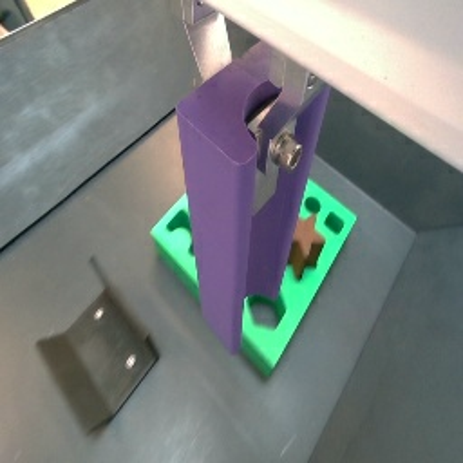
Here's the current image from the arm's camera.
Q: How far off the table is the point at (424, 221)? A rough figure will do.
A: 0.02 m.
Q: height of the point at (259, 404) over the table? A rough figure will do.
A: 0.00 m.
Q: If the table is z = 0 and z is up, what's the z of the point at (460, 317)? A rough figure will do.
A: 0.08 m.
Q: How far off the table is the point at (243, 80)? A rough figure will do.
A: 0.34 m.
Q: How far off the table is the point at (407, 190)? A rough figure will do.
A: 0.04 m.
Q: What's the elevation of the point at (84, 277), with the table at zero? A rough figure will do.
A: 0.00 m.
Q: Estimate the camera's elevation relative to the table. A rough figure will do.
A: 0.41 m.
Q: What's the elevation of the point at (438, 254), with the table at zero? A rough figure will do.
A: 0.04 m.
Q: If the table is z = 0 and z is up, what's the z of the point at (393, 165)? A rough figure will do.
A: 0.06 m.
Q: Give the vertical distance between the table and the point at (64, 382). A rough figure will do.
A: 0.03 m.
